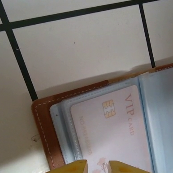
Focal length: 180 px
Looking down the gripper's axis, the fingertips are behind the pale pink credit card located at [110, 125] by 4 centimeters.
